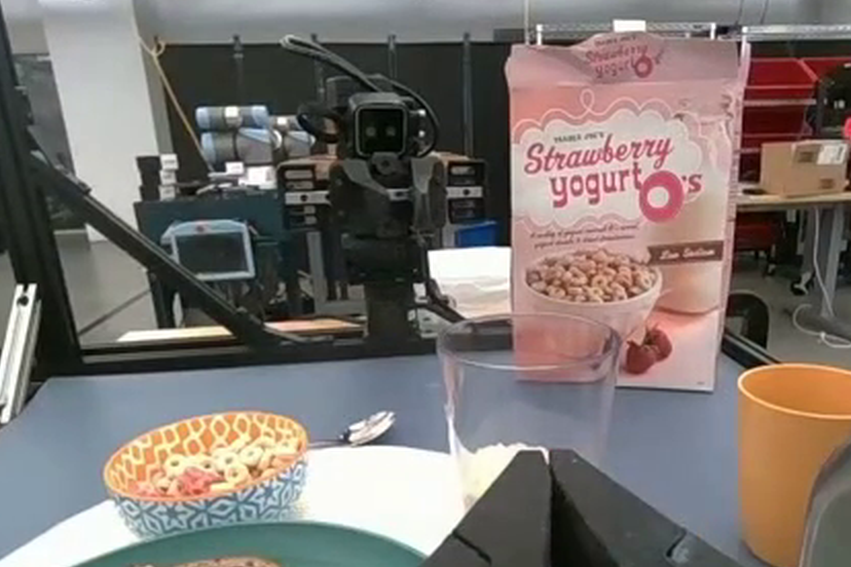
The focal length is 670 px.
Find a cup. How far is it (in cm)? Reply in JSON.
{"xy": [788, 426], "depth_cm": 33.6}
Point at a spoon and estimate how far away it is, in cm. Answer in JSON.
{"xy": [366, 430], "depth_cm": 55.2}
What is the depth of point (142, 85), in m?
4.688
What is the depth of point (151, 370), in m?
0.714
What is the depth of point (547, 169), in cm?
58.4
